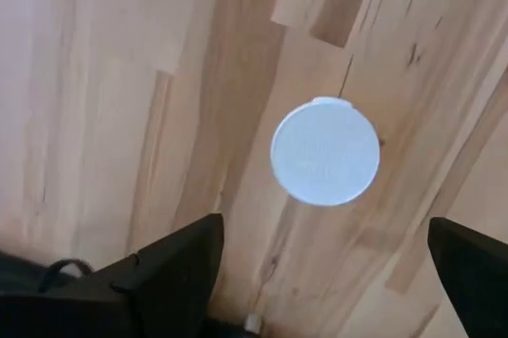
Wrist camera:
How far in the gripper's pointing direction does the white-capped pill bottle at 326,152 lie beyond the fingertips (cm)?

3.0

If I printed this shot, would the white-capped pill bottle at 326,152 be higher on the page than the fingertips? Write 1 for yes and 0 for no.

1

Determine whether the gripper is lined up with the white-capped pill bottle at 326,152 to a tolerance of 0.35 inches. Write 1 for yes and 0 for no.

0

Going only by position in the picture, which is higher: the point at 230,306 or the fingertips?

the fingertips

